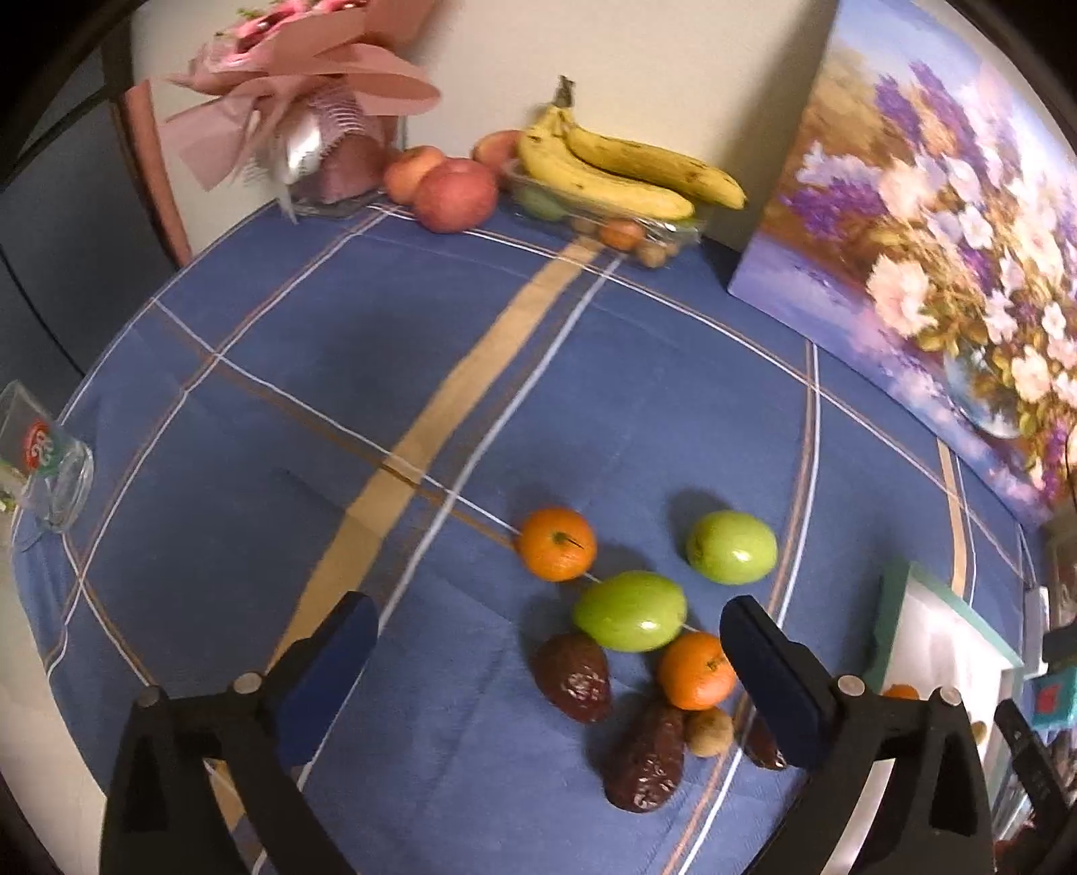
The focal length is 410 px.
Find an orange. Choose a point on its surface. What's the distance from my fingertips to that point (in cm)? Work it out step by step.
Where the fingertips would meet: at (543, 580), depth: about 13.1 cm
Orange: at (555, 545), depth: about 18.3 cm
Forward = object depth - fingertip depth = 18.3 - 13.1 = 5.2 cm
Right of the fingertips: about 0.5 cm
Down from the fingertips: about -0.2 cm
Total distance = sqrt(forward^2 + right^2 + down^2) = sqrt(5.2^2 + 0.5^2 + (-0.2)^2) = 5.2 cm
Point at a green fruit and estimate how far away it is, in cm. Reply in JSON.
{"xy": [633, 612], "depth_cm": 16.8}
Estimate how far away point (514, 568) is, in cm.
20.0
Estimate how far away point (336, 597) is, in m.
0.181
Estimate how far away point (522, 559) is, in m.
0.202
